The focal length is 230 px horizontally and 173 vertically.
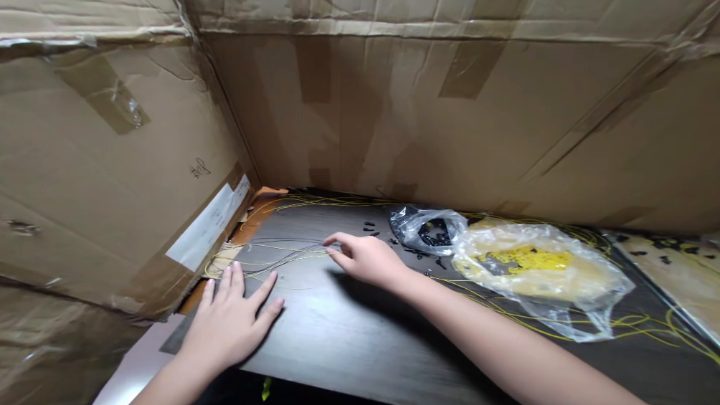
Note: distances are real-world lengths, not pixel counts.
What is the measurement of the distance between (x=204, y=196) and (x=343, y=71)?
0.352 meters

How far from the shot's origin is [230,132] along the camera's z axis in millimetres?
445

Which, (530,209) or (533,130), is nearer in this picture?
(533,130)

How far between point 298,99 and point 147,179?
30.7 cm

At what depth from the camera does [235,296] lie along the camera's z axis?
1.048ft

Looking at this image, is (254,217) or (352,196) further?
(352,196)

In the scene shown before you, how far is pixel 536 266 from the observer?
0.448 meters

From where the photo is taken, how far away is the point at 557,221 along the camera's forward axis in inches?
22.54

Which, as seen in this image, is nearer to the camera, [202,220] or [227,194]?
[202,220]

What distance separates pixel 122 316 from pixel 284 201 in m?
0.397

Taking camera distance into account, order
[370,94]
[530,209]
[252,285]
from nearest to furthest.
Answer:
[252,285], [370,94], [530,209]

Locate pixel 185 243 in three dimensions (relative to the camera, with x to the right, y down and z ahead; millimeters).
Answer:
(-277, 87, 328)

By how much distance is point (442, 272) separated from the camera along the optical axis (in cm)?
42.1

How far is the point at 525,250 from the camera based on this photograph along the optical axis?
482 mm

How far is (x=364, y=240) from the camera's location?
330 mm

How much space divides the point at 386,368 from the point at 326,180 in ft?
1.646

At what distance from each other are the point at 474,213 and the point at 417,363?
44.0 cm

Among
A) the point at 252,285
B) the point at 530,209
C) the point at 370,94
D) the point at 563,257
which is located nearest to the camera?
the point at 252,285

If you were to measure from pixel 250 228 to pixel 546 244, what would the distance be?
0.619 metres

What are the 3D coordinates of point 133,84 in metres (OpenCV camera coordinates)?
(-0.250, -0.171, 0.238)

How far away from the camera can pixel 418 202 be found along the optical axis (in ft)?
1.956

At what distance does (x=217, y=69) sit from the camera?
379 millimetres

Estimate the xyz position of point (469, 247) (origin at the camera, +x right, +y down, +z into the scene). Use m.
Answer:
(0.209, 0.116, 0.451)
